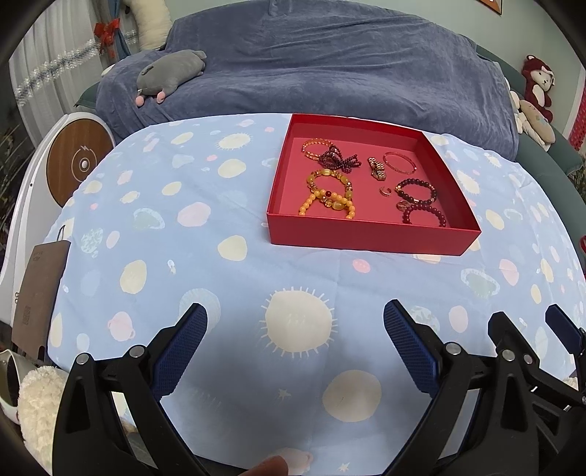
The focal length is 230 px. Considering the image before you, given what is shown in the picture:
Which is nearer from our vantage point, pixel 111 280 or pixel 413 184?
pixel 111 280

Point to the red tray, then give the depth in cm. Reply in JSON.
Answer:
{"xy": [370, 238], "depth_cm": 21.6}

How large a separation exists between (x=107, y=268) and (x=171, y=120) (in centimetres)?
86.7

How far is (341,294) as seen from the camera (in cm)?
20.9

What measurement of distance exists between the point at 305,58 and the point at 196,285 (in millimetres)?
1209

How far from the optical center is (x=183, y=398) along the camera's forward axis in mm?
145

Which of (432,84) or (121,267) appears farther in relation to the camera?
(432,84)

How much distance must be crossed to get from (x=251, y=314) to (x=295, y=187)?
0.176 meters

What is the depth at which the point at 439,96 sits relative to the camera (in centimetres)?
77.6

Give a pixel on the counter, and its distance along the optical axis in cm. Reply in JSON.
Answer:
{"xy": [220, 278], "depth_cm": 21.9}

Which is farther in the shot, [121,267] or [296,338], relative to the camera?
[121,267]

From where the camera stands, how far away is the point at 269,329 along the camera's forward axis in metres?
0.189

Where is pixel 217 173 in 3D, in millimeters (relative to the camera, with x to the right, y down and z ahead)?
(-116, -99, 323)

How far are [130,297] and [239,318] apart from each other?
0.441 feet

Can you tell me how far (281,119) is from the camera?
0.441 metres

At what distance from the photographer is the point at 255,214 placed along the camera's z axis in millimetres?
270

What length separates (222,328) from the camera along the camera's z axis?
188mm

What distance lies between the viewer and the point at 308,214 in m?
0.269

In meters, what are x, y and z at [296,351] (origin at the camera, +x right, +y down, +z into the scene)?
(0.002, 0.097, 0.177)
